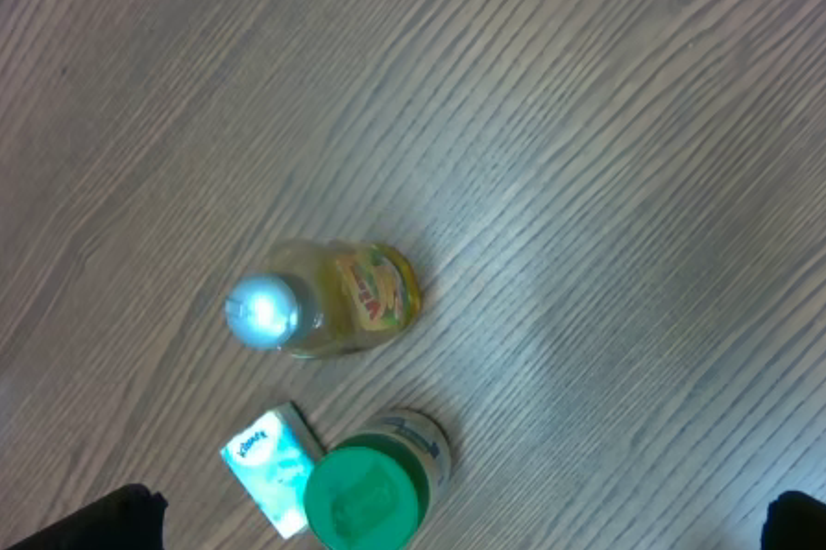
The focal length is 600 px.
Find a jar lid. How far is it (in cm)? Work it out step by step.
Position in the image: (363, 506)
Opposite edges: (320, 462), (404, 545)
Apparent span = sqrt((404 - 320)^2 + (545 - 462)^2) = 118 px
True span: about 6.4 cm
Distance from the camera = focal length * true span / apparent span = 600 * 6.4 / 118 = 32.5 cm
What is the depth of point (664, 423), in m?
0.377
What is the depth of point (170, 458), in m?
0.436
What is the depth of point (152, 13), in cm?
41.4
